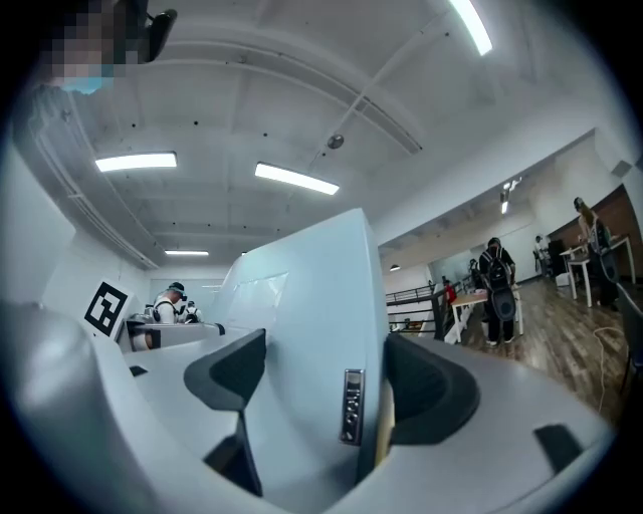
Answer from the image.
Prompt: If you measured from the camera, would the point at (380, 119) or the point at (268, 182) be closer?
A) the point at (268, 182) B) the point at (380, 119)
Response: B

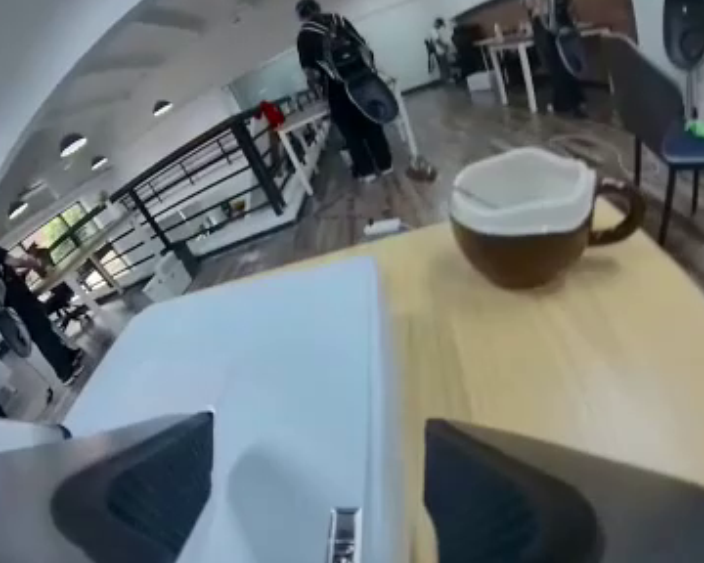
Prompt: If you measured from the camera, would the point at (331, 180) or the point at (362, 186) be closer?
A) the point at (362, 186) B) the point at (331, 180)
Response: A

